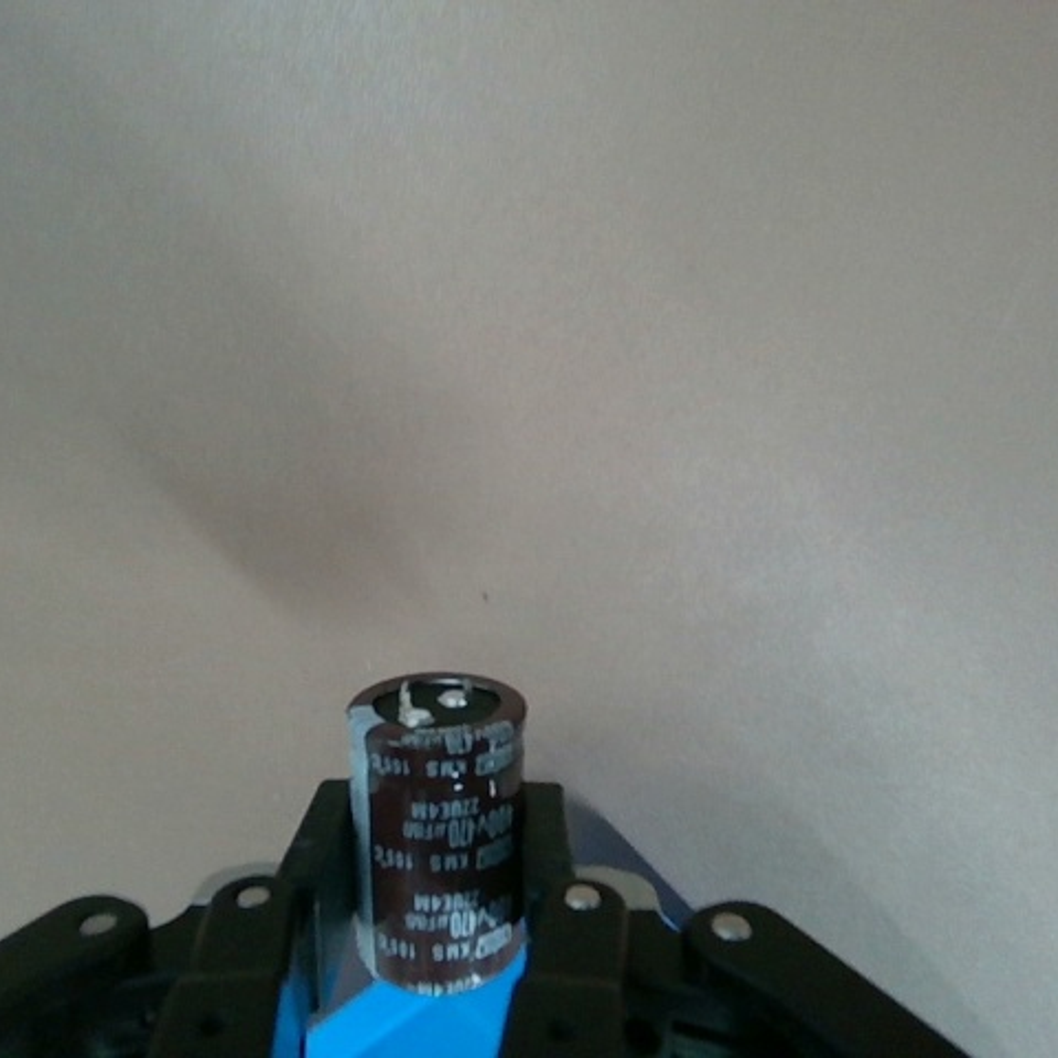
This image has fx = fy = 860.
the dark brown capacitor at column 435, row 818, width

2.7 cm.

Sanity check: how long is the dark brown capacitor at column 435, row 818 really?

5.2 cm.

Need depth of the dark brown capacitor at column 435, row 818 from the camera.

13.3 cm.

